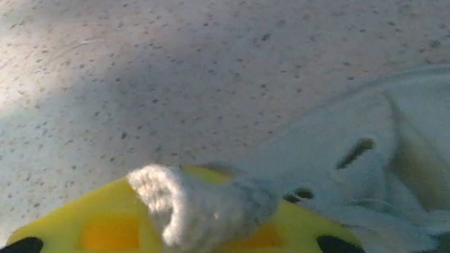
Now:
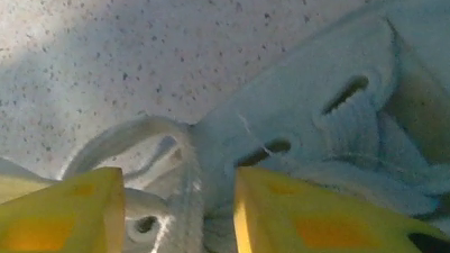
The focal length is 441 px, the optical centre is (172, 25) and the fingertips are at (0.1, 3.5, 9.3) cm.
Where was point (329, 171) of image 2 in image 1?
[351, 214]
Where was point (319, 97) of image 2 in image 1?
[332, 154]
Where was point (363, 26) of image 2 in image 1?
[365, 98]
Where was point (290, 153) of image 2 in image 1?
[315, 198]
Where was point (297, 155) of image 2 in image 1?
[322, 200]
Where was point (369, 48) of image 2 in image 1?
[373, 117]
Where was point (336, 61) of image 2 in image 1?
[344, 125]
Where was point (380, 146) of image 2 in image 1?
[388, 194]
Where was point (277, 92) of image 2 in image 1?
[295, 149]
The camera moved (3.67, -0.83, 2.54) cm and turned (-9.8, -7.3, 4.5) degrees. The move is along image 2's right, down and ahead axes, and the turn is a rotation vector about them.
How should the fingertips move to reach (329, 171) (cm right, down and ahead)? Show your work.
Match in image 1: (351, 214)
Lens distortion: small
With the camera's turn undone = (351, 214) rotated by (9.8, 7.3, -4.5) degrees = (420, 122)
Parallax in x = 420 - 329 = 91 px
Pixels from centre = 420 - 172 = 248 px
Depth = (focal length × move right - pixels from centre × move ahead) / parallax = (441 × 3.67 - 248 × 2.54) / 91 = (1618.47 - 629.92) / 91 = 988.55 / 91 = 10.9 cm
Right of the camera = (x - centre x) × depth / focal length = (329 - 172) × 10.9 / 441 = 3.9 cm
Down from the camera = (y - centre y) × depth / focal length = (171 - 25) × 10.9 / 441 = 3.6 cm
Offset = (right, down, depth) - fingertips = (3.9, 3.6, 10.9) - (0.1, 3.5, 9.3) = (3.8, 0.1, 1.6) cm
Would the fingertips close on that exact spot? maybe
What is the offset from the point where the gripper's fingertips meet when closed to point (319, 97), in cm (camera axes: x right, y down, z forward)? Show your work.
Match in image 1: (332, 154)
Lens distortion: small
With the camera's turn undone = (332, 154) rotated by (9.8, 7.3, -4.5) degrees = (400, 65)
Parallax in x = 400 - 319 = 81 px
Pixels from centre = 400 - 172 = 228 px
Depth = (focal length × move right - pixels from centre × move ahead) / parallax = (441 × 3.67 - 228 × 2.54) / 81 = (1618.47 - 579.12) / 81 = 1039.35 / 81 = 12.8 cm
Right of the camera = (x - centre x) × depth / focal length = (319 - 172) × 12.8 / 441 = 4.3 cm
Down from the camera = (y - centre y) × depth / focal length = (97 - 25) × 12.8 / 441 = 2.1 cm
Offset = (right, down, depth) - fingertips = (4.3, 2.1, 12.8) - (0.1, 3.5, 9.3) = (4.2, -1.4, 3.5) cm
Would the fingertips close on that exact spot? no
